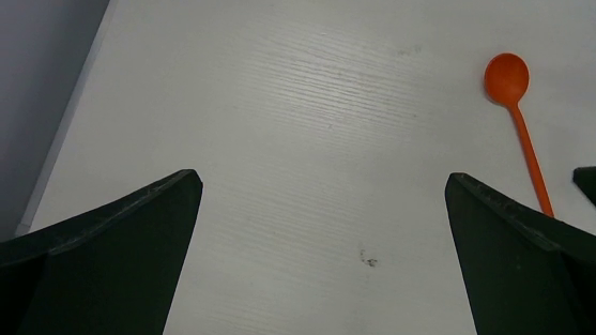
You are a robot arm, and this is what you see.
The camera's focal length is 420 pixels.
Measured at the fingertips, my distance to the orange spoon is 10 in.
